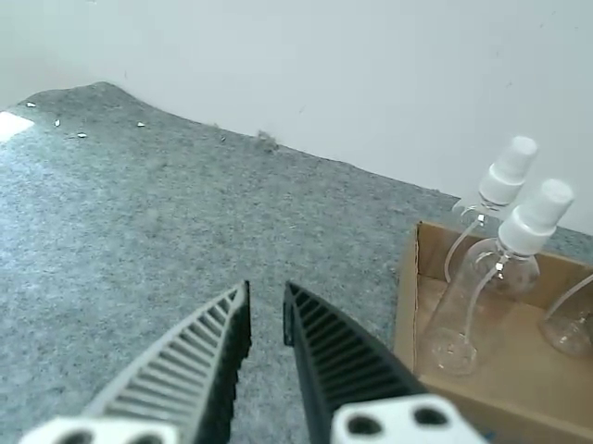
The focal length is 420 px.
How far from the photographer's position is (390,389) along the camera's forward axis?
85 millimetres

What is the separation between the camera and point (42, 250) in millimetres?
328

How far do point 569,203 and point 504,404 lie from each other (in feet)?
0.34

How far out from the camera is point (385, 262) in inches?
14.66

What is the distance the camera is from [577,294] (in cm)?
33.1

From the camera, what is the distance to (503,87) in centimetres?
40.5

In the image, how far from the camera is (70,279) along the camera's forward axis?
308 millimetres

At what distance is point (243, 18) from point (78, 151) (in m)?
0.23

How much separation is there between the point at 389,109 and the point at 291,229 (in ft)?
0.58

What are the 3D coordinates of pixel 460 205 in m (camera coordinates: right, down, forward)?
(0.112, -0.012, 0.285)

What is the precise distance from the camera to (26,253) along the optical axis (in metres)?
0.32

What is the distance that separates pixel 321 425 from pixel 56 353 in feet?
0.79

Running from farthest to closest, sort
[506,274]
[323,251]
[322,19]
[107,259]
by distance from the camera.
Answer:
[322,19], [323,251], [107,259], [506,274]

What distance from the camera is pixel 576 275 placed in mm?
322

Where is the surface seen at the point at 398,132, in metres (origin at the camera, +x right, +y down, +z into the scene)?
(0.115, -0.101, 0.463)

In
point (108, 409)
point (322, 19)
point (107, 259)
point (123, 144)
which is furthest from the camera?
point (123, 144)

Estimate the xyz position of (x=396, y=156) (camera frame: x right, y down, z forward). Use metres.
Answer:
(0.116, -0.077, 0.480)

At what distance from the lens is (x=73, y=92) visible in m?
0.53

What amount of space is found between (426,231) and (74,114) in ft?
1.41

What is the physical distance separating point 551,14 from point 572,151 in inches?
5.26

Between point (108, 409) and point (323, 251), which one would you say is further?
point (323, 251)

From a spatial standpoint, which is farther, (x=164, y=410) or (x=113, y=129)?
(x=113, y=129)
